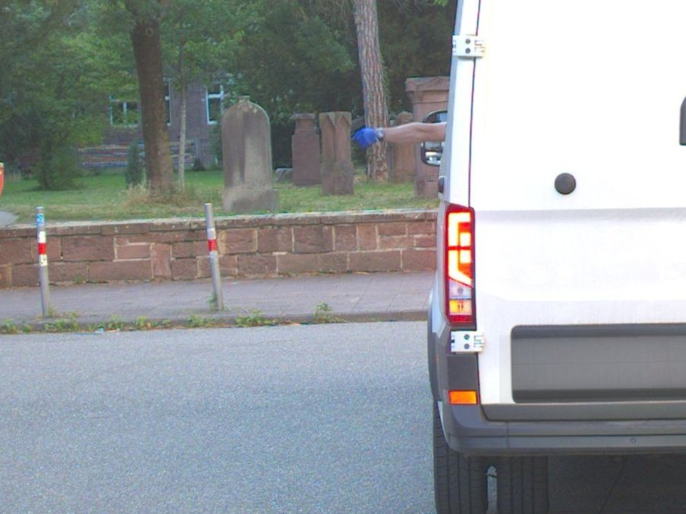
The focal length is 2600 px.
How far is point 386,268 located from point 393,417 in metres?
11.2

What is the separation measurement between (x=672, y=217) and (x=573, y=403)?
73cm

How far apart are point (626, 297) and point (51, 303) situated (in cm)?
1550

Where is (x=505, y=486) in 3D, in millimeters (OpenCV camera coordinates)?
(647, 906, 10342)

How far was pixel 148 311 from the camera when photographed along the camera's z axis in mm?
23107

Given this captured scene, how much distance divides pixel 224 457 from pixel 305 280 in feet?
41.7

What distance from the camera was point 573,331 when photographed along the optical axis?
9.06 metres

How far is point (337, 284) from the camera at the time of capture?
24.7m

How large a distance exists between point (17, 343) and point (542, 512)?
11.1 meters

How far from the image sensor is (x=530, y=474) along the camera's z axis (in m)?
9.88

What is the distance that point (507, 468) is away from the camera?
9.79 meters

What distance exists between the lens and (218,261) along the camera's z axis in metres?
25.7

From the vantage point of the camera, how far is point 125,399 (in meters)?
15.5

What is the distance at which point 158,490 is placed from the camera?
37.7 feet

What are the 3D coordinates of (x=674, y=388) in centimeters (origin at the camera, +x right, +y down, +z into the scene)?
(115, 45, 900)

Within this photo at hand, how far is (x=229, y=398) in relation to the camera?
1546cm

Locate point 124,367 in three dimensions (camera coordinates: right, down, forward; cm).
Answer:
(-148, 74, 1773)
